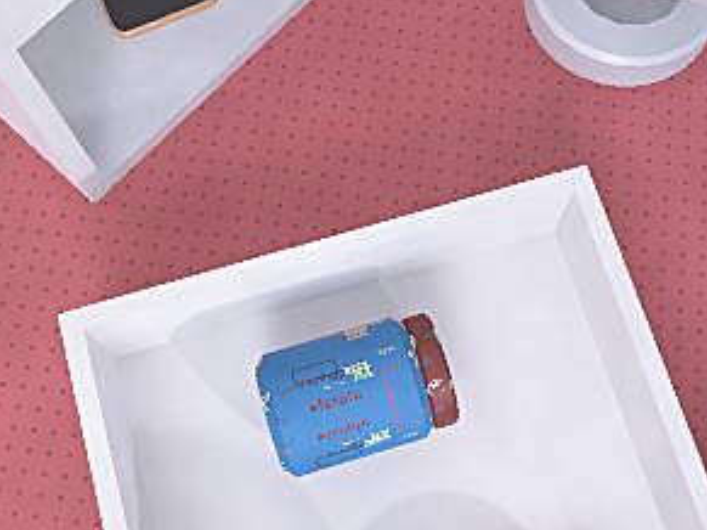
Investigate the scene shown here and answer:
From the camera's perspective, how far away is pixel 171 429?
61.4 centimetres

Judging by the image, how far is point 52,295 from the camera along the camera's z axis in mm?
644

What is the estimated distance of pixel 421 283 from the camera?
637 millimetres

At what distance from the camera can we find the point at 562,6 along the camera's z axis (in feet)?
2.151

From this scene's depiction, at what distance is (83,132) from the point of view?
66.2cm

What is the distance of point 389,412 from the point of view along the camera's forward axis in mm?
550

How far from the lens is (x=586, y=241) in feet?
1.908

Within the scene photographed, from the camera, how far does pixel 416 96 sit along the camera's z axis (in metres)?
0.678

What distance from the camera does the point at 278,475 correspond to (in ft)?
1.984
